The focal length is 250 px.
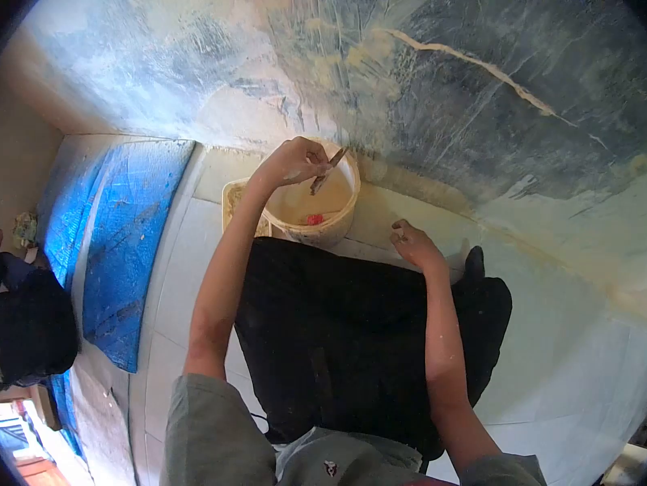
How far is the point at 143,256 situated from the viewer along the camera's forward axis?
58.4cm

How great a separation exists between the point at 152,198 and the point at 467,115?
810 mm

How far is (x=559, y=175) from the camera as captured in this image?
269 mm

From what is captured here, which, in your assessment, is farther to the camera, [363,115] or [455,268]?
[455,268]

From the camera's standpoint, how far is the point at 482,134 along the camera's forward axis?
304mm

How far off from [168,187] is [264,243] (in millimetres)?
430

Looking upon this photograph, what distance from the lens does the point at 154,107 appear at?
0.50m

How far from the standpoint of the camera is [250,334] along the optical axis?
402 millimetres

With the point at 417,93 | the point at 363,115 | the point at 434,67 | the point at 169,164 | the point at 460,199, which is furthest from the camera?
the point at 169,164

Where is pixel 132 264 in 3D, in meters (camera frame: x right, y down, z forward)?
(-0.570, 0.059, 0.580)

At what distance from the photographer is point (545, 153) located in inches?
10.02

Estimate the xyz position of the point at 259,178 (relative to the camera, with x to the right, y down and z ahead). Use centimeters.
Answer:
(-8.3, -8.3, 30.5)

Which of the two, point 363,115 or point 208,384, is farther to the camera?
point 363,115

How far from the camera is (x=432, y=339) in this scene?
351 mm

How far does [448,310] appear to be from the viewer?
353 mm

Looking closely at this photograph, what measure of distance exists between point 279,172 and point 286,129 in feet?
0.76

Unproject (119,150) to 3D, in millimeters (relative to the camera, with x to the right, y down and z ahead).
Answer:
(-786, -361, 666)

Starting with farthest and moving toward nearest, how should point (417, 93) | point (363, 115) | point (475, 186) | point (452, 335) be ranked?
point (475, 186) > point (363, 115) > point (452, 335) > point (417, 93)

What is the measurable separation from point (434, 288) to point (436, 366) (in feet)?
0.41

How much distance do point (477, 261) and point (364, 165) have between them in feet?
1.08

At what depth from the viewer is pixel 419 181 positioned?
521mm

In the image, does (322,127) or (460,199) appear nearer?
(322,127)

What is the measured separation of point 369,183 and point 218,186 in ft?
1.33
